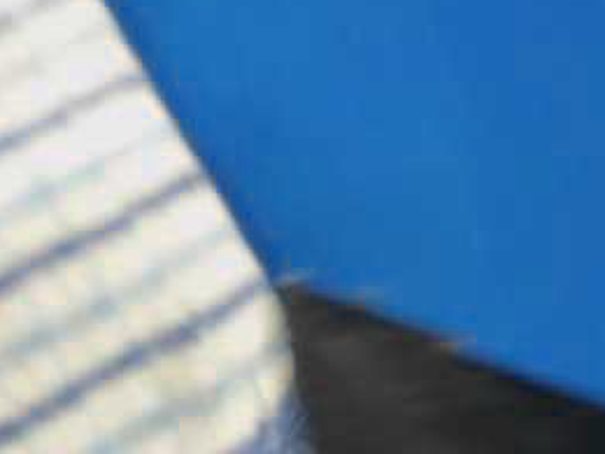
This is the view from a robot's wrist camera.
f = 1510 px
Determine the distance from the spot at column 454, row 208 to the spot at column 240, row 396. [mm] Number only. 62
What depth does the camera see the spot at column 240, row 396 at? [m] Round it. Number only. 0.29
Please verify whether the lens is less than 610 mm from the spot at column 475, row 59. yes
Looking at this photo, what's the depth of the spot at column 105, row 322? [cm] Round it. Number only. 29
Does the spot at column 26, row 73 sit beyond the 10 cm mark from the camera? yes
